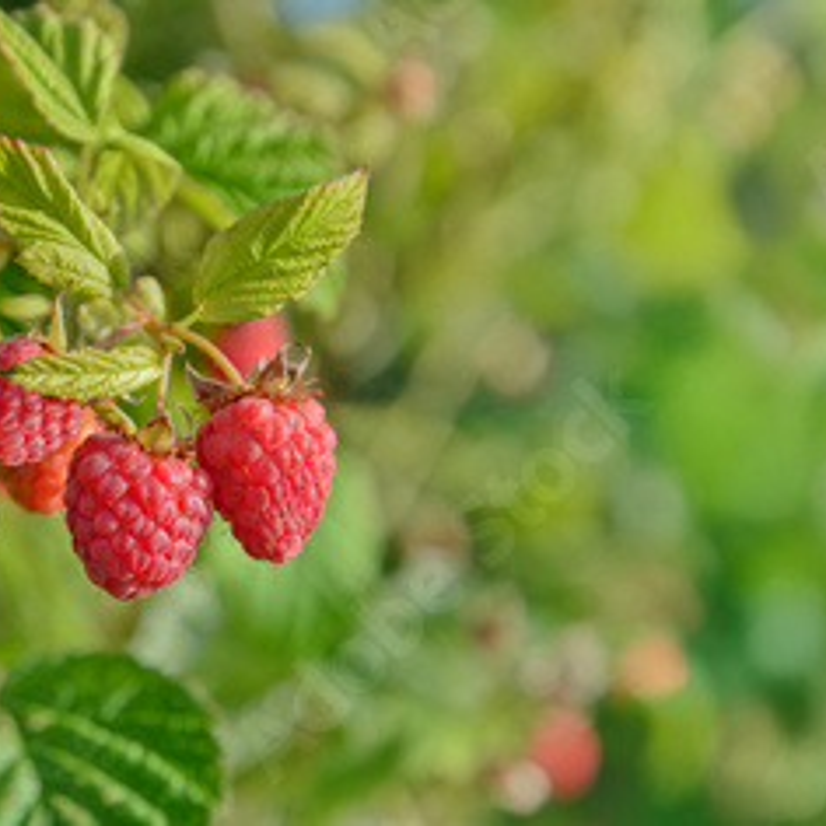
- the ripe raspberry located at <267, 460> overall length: 2.4 cm
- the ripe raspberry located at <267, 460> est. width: 1.7 cm
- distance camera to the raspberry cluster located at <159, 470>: 30.0 cm
